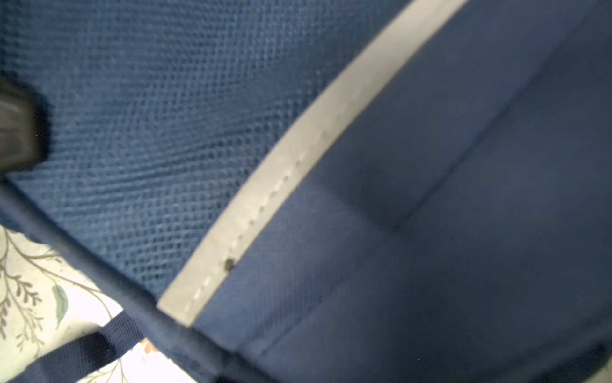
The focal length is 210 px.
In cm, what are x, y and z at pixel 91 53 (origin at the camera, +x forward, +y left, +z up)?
(5.5, 5.2, 3.2)

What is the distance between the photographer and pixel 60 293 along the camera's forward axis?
152 millimetres

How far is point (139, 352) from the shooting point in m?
0.14

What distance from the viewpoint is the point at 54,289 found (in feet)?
0.50

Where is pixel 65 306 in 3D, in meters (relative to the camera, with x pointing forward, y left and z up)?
(0.150, 0.161, -0.079)

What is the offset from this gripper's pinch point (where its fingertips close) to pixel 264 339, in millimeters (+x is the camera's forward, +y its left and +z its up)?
(-35, 8, 11)

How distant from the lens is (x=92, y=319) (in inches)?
5.83

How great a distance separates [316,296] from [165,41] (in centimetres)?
7.5

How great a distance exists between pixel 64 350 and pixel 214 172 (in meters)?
0.18

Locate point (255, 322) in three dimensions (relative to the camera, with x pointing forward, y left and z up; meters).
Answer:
(0.059, 0.011, -0.035)

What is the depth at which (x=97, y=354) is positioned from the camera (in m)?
0.14

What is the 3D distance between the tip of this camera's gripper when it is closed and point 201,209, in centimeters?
6.4

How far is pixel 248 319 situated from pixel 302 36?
0.232ft

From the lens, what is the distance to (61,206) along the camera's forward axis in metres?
0.06

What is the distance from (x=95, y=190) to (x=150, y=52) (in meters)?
0.04

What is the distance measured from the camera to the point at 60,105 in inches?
2.19

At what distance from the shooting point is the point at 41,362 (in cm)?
13.6

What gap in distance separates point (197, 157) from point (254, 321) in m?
0.04

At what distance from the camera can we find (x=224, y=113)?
55 millimetres

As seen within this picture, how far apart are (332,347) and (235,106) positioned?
0.07 meters
